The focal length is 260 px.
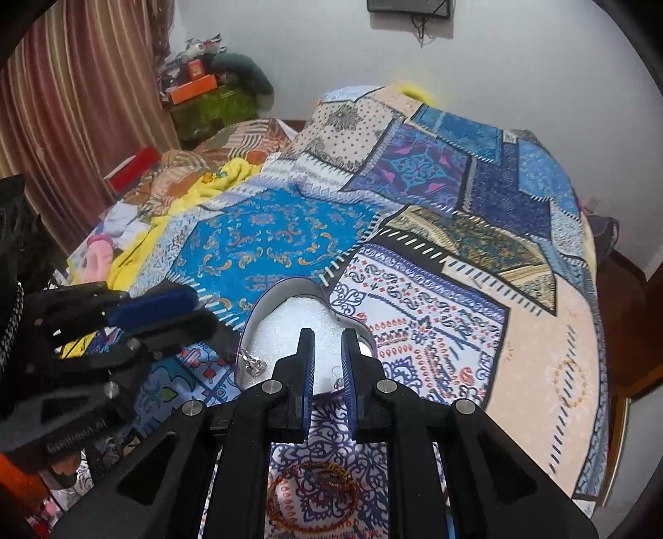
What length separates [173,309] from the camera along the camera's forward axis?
5.25 inches

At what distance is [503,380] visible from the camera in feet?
0.552

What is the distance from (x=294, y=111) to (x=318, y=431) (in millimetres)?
1773

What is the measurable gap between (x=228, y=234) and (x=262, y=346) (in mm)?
166

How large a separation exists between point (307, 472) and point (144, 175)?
107.5 cm

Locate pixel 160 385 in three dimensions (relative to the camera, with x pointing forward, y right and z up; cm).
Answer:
(17.6, -14.2, -9.7)

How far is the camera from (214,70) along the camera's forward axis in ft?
3.434

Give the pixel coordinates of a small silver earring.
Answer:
[338, 379]

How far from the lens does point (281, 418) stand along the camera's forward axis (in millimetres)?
69

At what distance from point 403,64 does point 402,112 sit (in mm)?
788

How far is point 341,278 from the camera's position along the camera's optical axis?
23.8cm

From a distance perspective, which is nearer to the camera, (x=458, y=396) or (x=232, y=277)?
(x=458, y=396)

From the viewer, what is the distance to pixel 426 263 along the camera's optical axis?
9.68 inches

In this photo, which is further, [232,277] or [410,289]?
[232,277]

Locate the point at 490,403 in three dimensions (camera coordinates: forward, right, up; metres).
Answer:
(0.158, 0.138, -0.106)

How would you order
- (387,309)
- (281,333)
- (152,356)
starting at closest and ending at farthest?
(152,356), (281,333), (387,309)

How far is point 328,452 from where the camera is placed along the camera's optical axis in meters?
0.146

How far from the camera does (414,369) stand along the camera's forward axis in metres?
0.184
